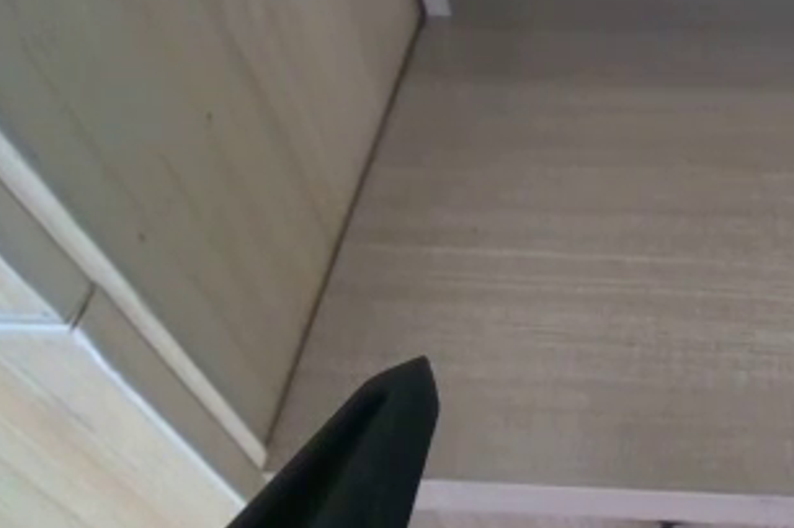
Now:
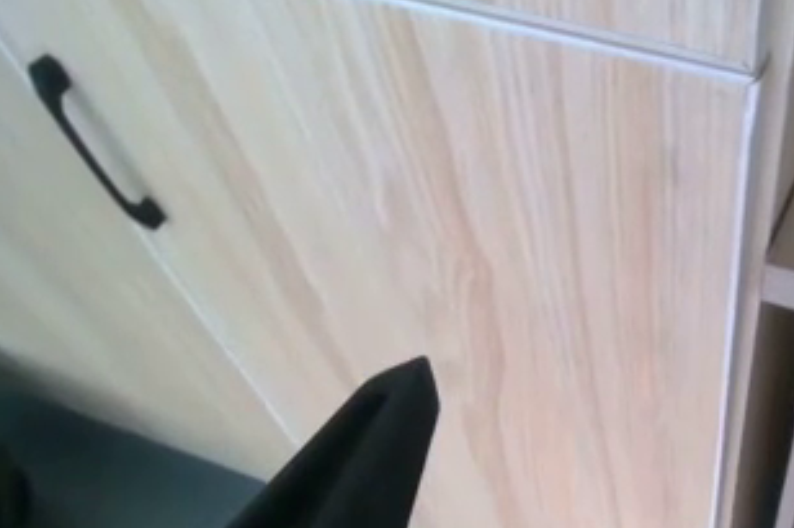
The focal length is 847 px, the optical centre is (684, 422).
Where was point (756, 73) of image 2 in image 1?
[71, 318]
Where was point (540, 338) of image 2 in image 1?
out of view
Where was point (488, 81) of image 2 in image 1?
out of view
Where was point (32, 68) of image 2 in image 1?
out of view
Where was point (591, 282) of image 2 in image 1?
[92, 521]
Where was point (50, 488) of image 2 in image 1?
out of view
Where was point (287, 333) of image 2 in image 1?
out of view
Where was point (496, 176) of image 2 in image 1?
out of view
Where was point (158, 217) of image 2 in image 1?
out of view
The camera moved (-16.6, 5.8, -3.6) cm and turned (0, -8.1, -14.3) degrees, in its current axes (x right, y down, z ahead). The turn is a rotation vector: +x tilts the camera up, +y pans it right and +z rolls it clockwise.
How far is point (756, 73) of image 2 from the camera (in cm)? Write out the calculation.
In image 1: (71, 318)
Lens distortion: too large to triangulate
Depth ≈ 31.9 cm
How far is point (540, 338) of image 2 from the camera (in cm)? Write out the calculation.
In image 1: out of view, so can't triangulate
Depth ≈ 50.9 cm
